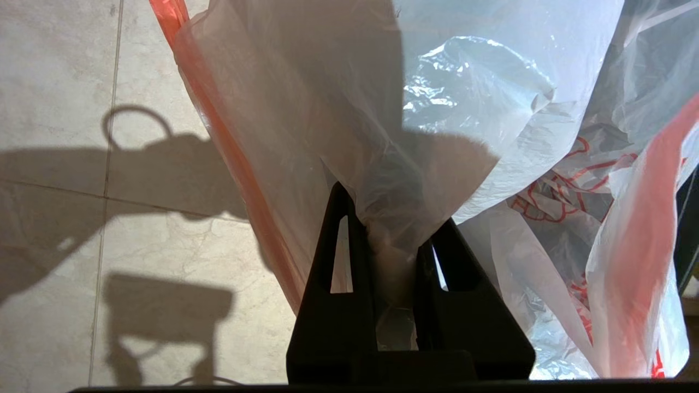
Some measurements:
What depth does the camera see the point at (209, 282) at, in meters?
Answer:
0.448 meters.
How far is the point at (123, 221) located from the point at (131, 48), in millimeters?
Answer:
191 millimeters.
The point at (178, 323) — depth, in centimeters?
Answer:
45.7 centimeters.
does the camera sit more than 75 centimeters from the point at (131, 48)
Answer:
No.
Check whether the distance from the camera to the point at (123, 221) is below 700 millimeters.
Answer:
Yes.
